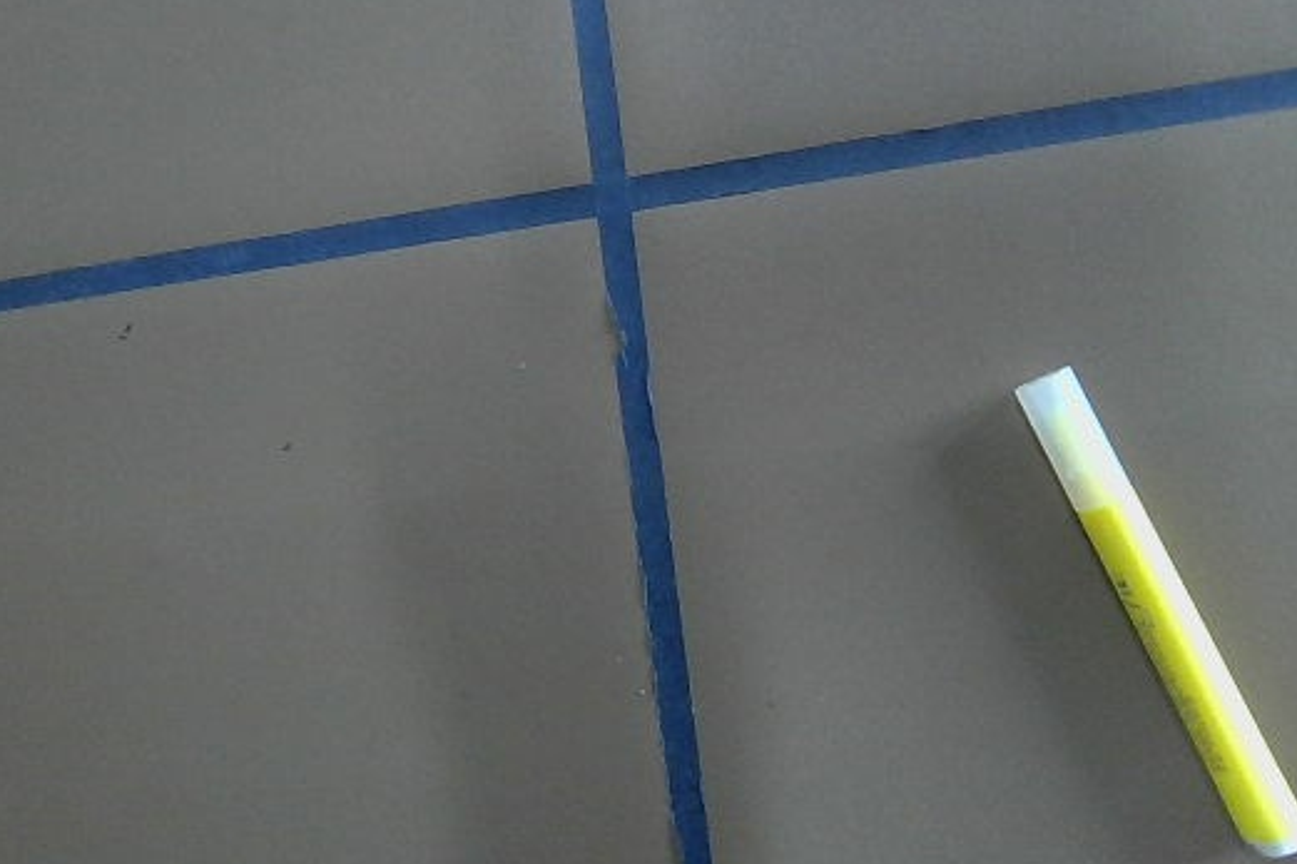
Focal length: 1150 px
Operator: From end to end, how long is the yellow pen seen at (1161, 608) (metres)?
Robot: 0.133 metres
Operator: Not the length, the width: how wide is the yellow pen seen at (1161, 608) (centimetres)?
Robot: 1.6 centimetres
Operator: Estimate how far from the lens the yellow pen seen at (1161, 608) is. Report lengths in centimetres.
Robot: 29.4 centimetres
